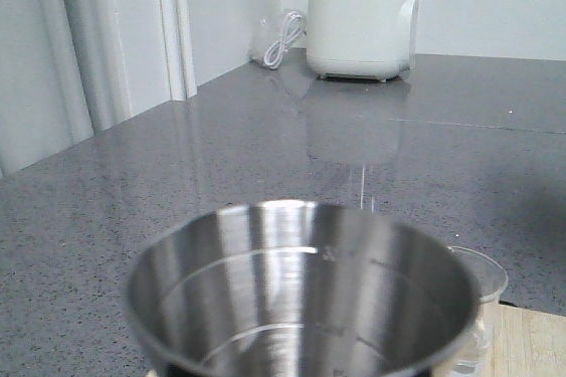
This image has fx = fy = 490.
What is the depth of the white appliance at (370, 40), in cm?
96.6
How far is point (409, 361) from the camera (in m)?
0.11
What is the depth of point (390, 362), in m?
0.12
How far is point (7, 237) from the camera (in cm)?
43.9
